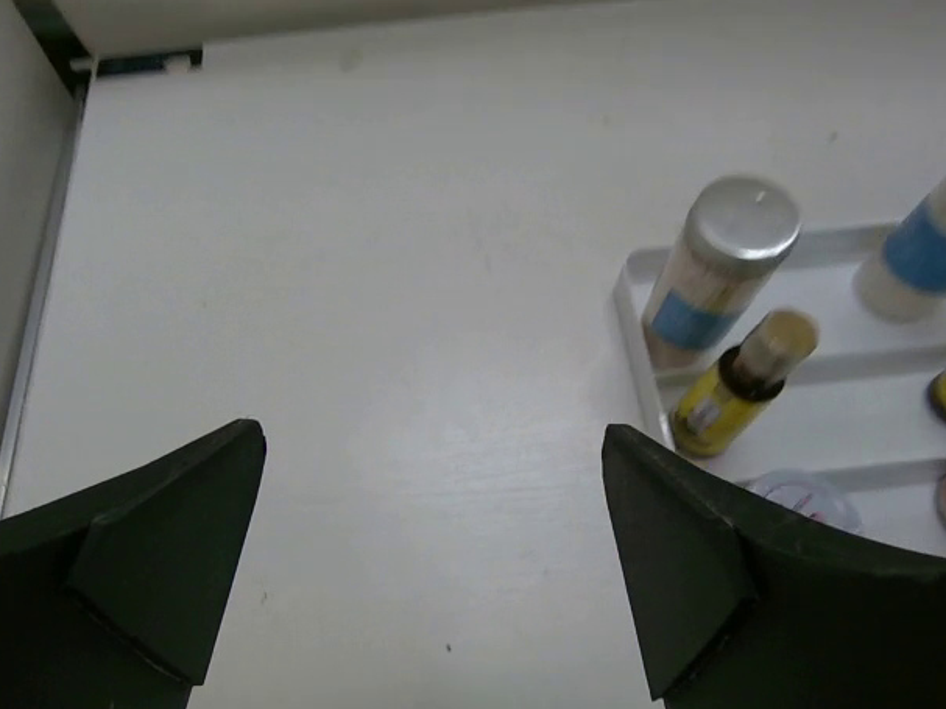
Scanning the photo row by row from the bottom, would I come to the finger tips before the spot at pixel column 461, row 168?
yes
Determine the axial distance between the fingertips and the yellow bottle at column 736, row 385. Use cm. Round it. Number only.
13
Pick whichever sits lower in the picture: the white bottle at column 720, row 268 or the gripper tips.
the gripper tips
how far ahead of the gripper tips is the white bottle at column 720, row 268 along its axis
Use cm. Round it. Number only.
18
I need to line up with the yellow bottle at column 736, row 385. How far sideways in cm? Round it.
right: 16
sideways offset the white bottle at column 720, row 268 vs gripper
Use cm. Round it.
right: 15
